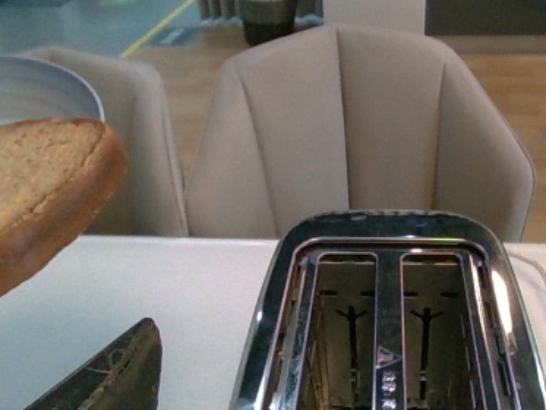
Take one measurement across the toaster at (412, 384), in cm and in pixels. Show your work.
Actual size ≈ 15.2 cm
Edges: (236, 384), (543, 384)
Size in the image = 543 - 236 = 307 px
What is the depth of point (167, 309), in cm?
62.6
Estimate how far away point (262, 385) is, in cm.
29.0
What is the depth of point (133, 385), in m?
0.09
